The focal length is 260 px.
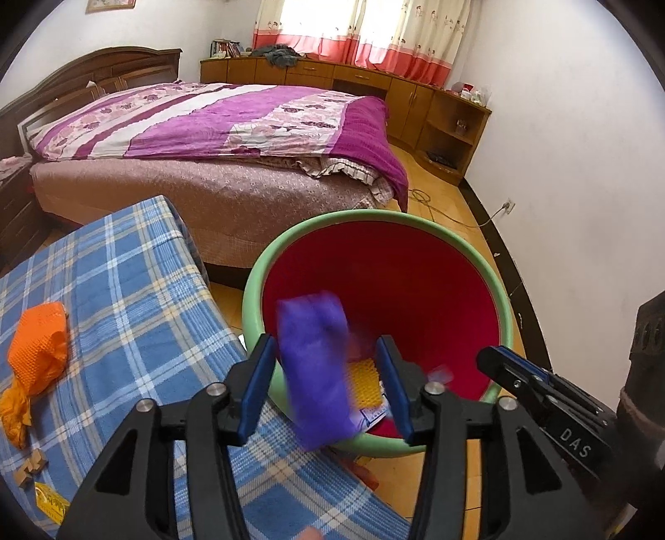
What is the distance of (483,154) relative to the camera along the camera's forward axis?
1.62m

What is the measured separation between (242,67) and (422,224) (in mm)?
3187

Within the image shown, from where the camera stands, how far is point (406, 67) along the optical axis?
7.004 ft

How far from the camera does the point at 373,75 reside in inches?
81.78

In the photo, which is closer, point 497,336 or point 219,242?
point 497,336

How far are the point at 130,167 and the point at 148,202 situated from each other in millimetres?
517

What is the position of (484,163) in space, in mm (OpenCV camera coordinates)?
(1210, -865, 1587)

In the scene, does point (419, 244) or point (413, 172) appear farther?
point (413, 172)

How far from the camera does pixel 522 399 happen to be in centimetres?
10.3

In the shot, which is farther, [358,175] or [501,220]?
[501,220]

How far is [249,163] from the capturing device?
0.59 metres

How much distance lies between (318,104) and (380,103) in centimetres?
83.1

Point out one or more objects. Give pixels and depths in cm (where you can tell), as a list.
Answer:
- purple quilt (233, 124): 59.7 cm
- orange crumpled wrapper (37, 349)
- blurred purple wrapper (315, 369): 10.3 cm
- blue plaid table (124, 299): 18.1 cm

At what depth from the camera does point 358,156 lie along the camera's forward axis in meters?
0.55

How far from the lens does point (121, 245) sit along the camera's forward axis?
22.5cm

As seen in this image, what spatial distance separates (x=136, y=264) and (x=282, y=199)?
0.40 metres

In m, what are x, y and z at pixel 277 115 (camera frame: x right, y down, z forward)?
(-0.196, -0.599, 0.813)

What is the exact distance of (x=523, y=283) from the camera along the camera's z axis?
1041 millimetres
